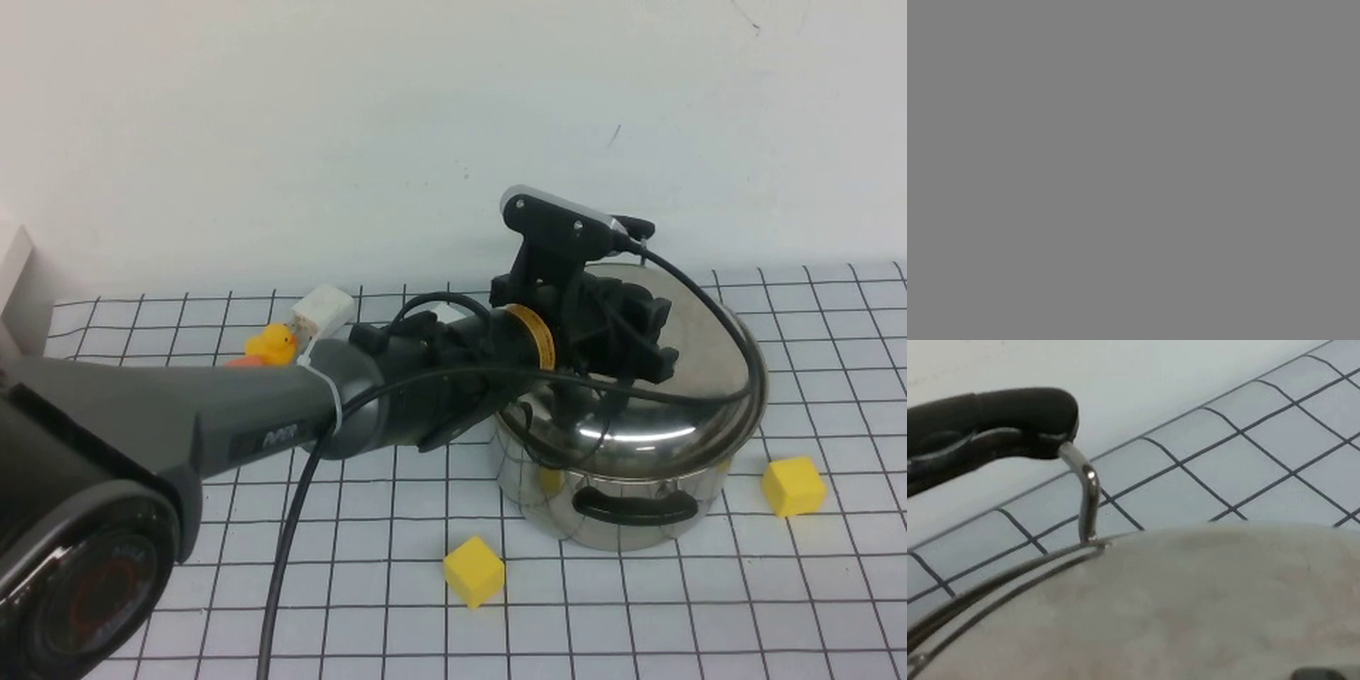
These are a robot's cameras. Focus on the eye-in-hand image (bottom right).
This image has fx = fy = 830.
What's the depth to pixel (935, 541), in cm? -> Measured from the camera, pixel (935, 541) is 38.6 cm away.
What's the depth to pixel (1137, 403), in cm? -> Measured from the camera, pixel (1137, 403) is 47.0 cm away.
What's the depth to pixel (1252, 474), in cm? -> Measured from the camera, pixel (1252, 474) is 46.1 cm away.
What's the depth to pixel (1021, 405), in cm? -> Measured from the camera, pixel (1021, 405) is 23.4 cm away.
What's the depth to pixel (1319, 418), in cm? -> Measured from the camera, pixel (1319, 418) is 50.9 cm away.
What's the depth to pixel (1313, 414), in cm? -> Measured from the camera, pixel (1313, 414) is 51.2 cm away.
